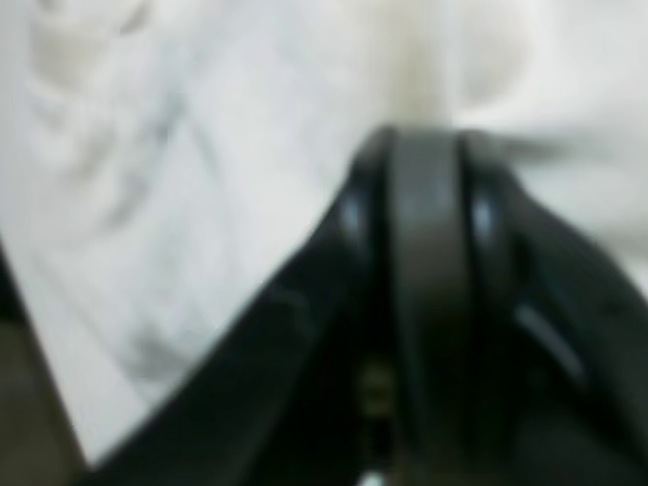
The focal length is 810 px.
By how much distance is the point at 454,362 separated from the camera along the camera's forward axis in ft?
0.304

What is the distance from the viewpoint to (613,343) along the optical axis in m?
0.075

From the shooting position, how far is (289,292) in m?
0.089

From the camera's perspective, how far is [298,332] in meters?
0.082

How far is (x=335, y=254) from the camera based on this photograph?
0.095 m

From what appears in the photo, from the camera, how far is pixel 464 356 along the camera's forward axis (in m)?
0.093

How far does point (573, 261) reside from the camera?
3.47 inches

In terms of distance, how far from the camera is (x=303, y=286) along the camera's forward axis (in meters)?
0.089
